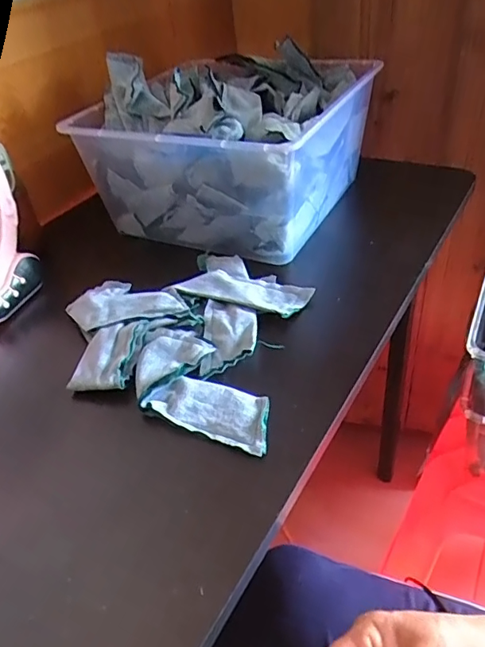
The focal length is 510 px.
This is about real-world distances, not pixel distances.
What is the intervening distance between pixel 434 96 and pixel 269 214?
522 mm

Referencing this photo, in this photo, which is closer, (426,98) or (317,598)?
(317,598)

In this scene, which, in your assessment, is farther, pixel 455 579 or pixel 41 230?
pixel 455 579

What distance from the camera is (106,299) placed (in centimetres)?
51.3

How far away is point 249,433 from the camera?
38.3 centimetres

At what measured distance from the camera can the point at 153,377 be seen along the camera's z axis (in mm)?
435

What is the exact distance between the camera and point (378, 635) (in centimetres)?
27.4

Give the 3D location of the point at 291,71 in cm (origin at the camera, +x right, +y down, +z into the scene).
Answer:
(6.3, -32.3, 65.3)

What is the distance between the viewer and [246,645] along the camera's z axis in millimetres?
415

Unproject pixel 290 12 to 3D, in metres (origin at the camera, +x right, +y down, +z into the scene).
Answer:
(0.074, -0.482, 0.791)

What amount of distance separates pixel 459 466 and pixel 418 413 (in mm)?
480

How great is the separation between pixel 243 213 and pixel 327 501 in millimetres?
822

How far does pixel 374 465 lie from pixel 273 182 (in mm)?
865

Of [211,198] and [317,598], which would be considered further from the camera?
[211,198]

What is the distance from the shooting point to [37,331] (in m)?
0.566

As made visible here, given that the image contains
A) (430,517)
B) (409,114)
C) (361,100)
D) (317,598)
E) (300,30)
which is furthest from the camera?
(409,114)

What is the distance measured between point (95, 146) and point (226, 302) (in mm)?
236

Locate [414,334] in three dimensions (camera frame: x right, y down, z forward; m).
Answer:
(0.341, 0.021, 1.012)

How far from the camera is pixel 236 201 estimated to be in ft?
1.747

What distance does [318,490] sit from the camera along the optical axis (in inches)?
45.51

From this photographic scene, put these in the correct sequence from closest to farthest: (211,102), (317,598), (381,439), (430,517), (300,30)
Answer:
1. (317,598)
2. (211,102)
3. (430,517)
4. (300,30)
5. (381,439)

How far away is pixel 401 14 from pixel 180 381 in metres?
0.556

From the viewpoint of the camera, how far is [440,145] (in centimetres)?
102.4
